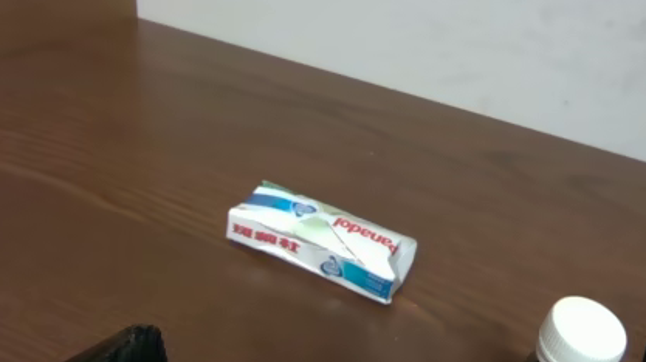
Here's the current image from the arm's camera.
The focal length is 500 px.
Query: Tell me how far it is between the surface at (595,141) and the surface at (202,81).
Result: Looks like 45.5 cm.
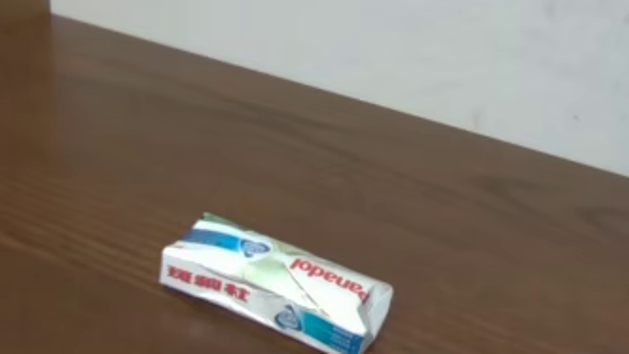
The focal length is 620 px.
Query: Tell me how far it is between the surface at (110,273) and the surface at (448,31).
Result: Looks like 36.8 cm.
